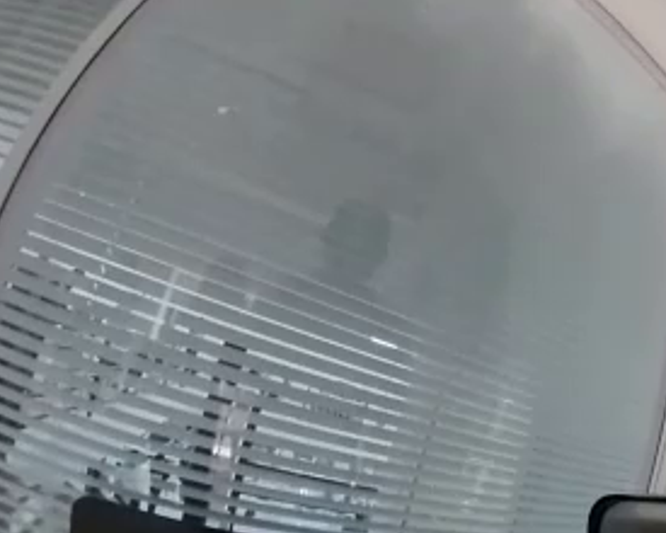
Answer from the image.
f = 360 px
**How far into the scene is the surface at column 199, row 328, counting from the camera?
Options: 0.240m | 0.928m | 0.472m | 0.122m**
0.472m

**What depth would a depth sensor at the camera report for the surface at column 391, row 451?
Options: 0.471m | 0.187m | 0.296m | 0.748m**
0.471m

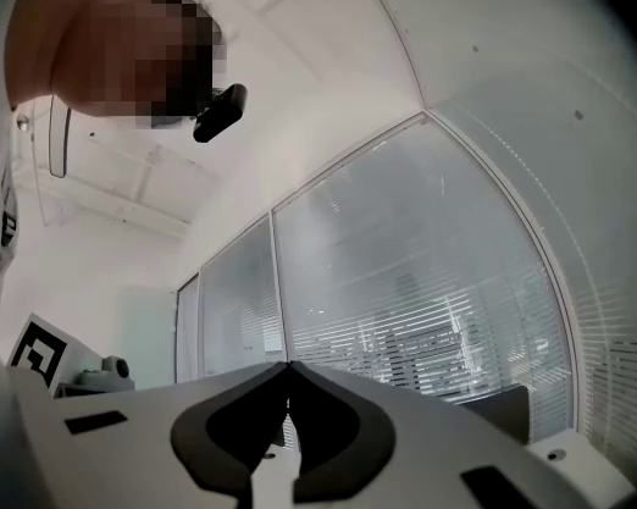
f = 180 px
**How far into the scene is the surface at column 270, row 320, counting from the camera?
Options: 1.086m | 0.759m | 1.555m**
1.086m

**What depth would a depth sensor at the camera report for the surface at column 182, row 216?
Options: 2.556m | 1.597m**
2.556m

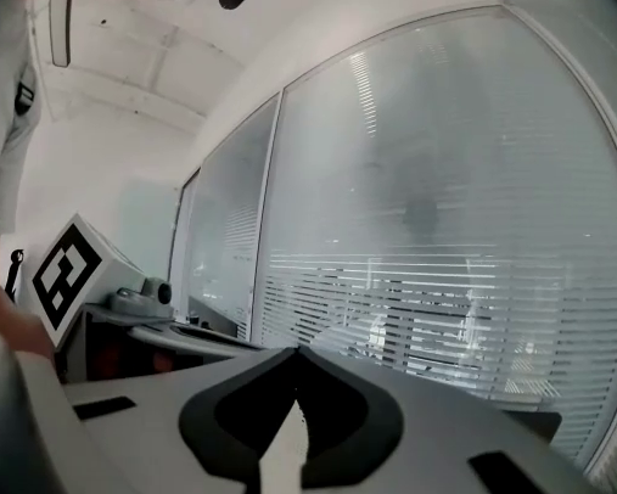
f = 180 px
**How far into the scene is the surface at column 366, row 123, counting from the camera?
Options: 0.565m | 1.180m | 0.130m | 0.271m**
0.565m

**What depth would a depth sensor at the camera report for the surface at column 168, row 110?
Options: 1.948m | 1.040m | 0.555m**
1.948m

